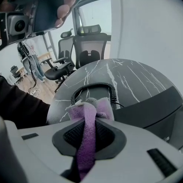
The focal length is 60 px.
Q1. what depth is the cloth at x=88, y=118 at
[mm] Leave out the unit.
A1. 99

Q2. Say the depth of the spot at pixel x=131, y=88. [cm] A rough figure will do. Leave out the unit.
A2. 20

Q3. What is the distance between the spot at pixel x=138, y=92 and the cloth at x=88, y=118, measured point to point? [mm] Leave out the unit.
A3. 210

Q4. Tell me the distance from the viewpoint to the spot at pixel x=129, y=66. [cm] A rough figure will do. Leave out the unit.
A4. 33

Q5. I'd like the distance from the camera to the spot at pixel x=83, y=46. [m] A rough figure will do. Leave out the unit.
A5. 0.71

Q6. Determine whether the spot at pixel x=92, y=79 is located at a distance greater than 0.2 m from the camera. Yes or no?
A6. Yes.

